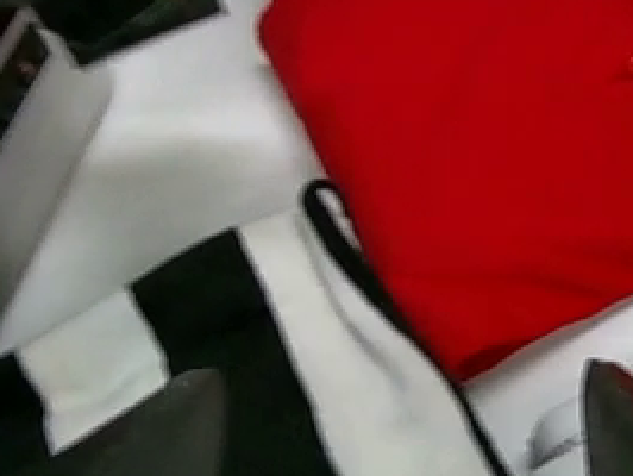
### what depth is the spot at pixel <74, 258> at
52.1 cm

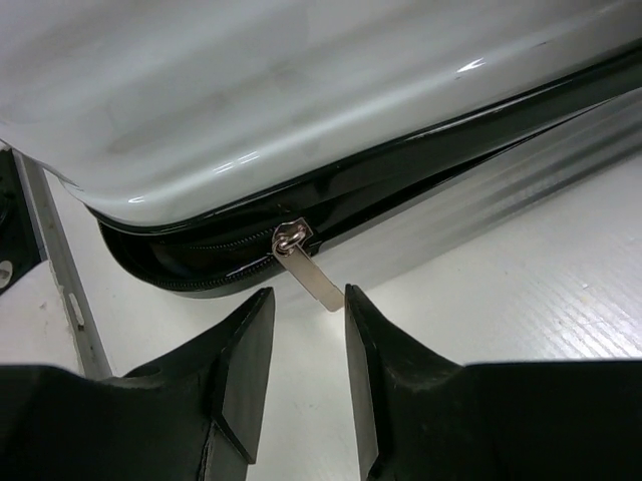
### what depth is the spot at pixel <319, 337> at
26.4 cm

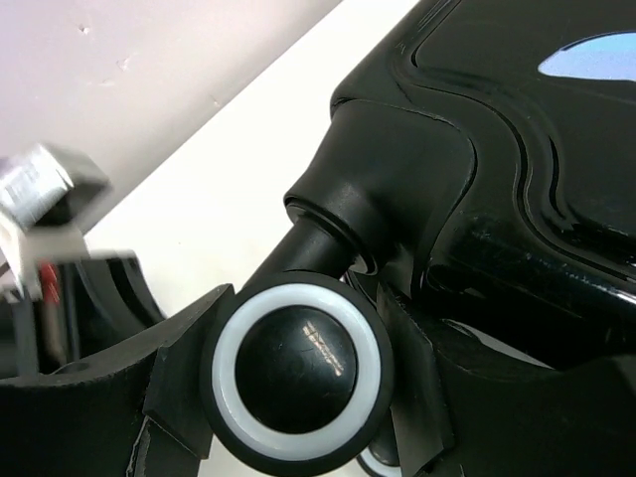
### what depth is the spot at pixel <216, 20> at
61.0 cm

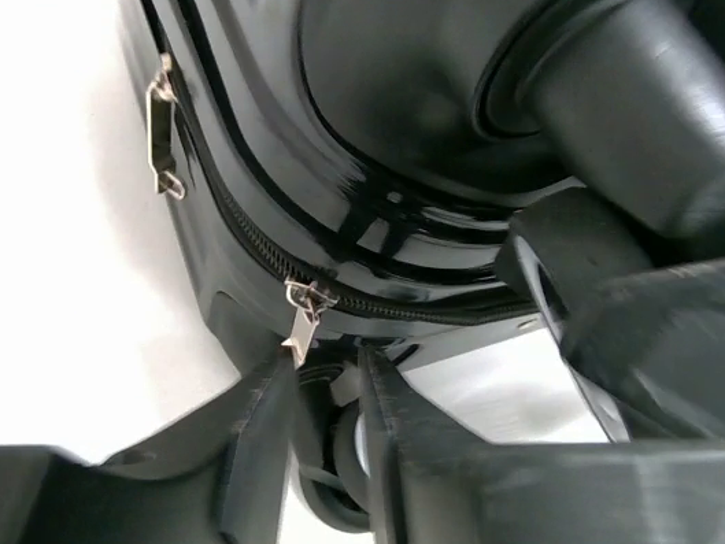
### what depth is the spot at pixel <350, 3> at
9.5 cm

